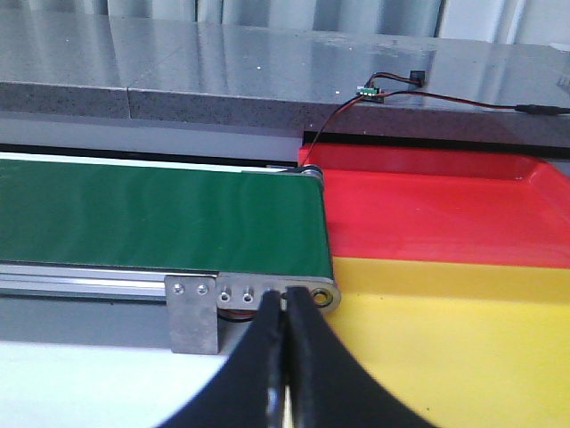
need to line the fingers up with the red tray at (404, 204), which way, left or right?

Right

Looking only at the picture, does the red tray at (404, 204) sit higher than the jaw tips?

Yes

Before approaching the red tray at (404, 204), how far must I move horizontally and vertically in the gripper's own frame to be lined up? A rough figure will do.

14 centimeters to the right, 11 centimeters down

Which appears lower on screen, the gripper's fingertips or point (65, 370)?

Point (65, 370)

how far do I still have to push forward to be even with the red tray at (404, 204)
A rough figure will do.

Approximately 39 centimeters

